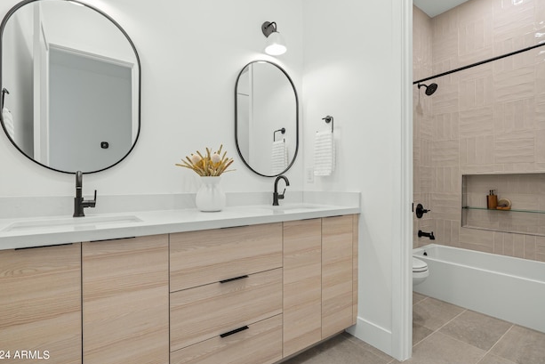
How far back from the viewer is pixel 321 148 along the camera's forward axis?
2.07m

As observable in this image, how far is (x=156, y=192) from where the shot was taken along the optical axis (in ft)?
5.43

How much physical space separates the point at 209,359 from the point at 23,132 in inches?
54.4

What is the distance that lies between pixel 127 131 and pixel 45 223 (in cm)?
61

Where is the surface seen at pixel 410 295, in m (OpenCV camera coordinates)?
(0.82, 0.68, 1.65)

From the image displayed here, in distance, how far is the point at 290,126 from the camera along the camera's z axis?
2.27 metres

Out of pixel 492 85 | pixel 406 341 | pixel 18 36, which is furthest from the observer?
pixel 492 85

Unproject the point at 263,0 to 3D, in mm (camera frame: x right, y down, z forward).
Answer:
(-69, -1388, 2121)

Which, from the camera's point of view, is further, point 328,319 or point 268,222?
point 328,319

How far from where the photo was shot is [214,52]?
1891mm

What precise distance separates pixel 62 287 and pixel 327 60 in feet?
6.73

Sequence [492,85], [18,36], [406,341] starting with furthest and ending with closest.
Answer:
[492,85] → [406,341] → [18,36]

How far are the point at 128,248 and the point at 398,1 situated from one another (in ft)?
6.28

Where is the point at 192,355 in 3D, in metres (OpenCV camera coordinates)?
(-0.34, 0.74, 1.18)

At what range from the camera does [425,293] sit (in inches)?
99.7

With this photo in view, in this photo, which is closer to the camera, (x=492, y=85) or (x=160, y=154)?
(x=160, y=154)

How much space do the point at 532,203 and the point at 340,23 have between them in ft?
7.60

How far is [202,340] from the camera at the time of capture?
47.3 inches

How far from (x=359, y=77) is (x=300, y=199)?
3.33ft

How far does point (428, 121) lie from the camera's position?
310 cm

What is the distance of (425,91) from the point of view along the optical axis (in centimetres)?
297

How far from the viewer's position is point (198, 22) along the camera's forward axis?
5.97 ft
